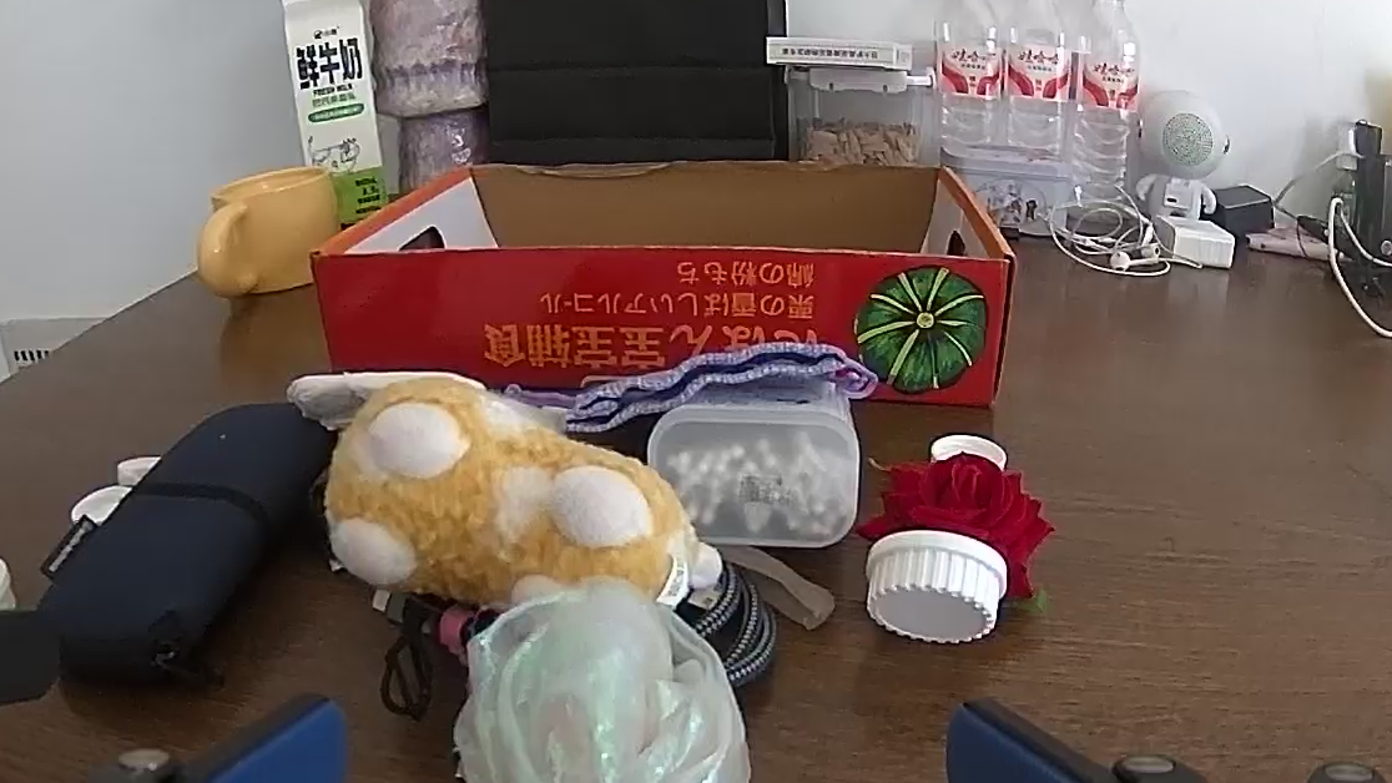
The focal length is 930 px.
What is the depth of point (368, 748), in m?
0.240
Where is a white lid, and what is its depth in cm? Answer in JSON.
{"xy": [933, 586], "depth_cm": 23.8}
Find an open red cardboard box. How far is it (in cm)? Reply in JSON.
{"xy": [659, 323], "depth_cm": 40.9}
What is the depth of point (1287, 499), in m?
0.324
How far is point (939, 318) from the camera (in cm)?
38.6
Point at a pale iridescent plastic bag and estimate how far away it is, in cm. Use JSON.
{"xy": [601, 741], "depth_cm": 17.2}
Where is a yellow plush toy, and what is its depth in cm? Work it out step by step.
Pixel: (499, 516)
Edges: (329, 469), (691, 524)
Size in the image = √((691 - 329)² + (524 - 469)²) = 366 px
Real size ≈ 9.6 cm
Distance = focal length · real size / size in the image = 930 · 9.6 / 366 = 24.4 cm
